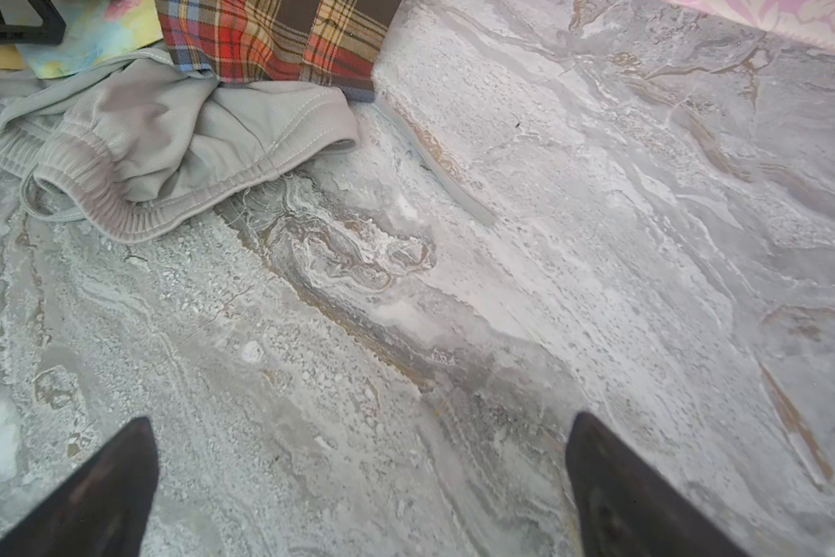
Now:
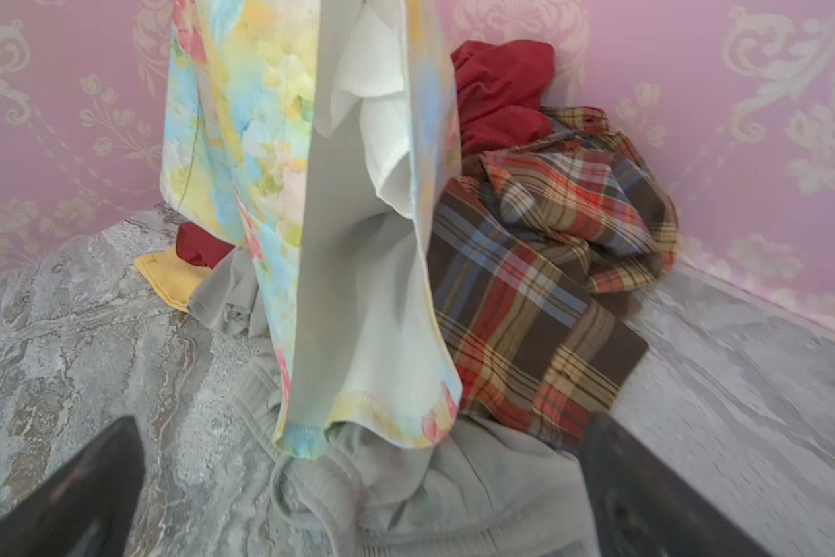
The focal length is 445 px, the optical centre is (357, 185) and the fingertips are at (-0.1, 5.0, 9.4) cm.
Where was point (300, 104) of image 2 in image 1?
out of view
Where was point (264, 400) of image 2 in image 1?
out of view
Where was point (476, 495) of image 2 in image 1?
[246, 144]
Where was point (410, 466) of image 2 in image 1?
[171, 133]
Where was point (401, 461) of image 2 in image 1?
[158, 128]
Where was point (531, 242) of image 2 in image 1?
out of view
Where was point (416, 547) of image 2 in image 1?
[187, 199]
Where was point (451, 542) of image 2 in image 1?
[221, 184]
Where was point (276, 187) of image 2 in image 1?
out of view
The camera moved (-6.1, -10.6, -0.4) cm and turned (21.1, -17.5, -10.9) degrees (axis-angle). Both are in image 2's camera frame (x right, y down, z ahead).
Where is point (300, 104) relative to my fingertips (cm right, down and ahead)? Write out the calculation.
Same point in image 1: out of view, so can't triangulate
Estimated depth ≈ 17.1 cm
Right of the camera ≈ -2.2 cm
Down from the camera ≈ -2.9 cm
From the fingertips = (right, down, depth) - fingertips = (-2.2, -2.9, 17.1) - (-0.1, 5.0, 9.4) = (-2.1, -7.9, 7.7) cm
Would closing now pinch that exact spot? no
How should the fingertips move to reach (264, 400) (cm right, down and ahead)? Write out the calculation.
Same point in image 1: out of view, so can't triangulate
Estimated depth ≈ 33.1 cm
Right of the camera ≈ -6.9 cm
Down from the camera ≈ 15.0 cm
From the fingertips = (right, down, depth) - fingertips = (-6.9, 15.0, 33.1) - (-0.1, 5.0, 9.4) = (-6.8, 10.0, 23.7) cm
Would closing now pinch that exact spot? no
